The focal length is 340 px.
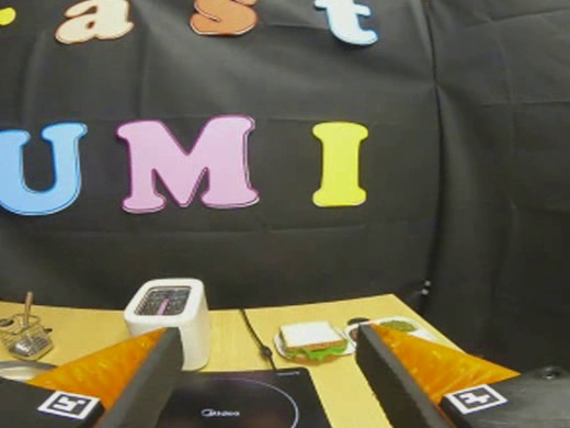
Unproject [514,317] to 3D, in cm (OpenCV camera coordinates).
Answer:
(68.8, 34.1, 73.9)

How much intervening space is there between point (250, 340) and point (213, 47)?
83.2 centimetres

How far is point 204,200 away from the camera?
2.772 feet

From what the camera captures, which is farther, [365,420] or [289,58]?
[289,58]

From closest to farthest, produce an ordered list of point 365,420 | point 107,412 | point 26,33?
point 107,412 → point 365,420 → point 26,33

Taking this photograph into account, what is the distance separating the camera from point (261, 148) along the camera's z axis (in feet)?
2.792

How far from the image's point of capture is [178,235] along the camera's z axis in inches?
33.38

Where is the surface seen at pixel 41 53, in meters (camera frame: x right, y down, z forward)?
(-0.719, -0.558, 0.649)

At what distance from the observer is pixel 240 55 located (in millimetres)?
791

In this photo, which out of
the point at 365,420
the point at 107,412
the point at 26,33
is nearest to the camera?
the point at 107,412

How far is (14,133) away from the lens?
0.684m

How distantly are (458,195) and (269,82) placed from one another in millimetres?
671

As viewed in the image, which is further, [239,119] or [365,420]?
[239,119]

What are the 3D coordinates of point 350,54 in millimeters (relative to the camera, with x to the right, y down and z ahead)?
(199, -529, 851)

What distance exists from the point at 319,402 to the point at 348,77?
0.890 meters

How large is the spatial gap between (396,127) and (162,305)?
819mm

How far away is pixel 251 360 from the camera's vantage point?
0.582 metres

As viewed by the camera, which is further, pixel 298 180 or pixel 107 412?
pixel 298 180

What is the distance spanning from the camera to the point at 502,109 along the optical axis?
2.399ft

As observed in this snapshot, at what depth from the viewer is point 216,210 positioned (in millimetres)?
857

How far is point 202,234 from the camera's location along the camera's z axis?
860 millimetres

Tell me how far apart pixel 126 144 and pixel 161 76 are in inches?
8.91

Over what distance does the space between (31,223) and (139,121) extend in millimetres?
476
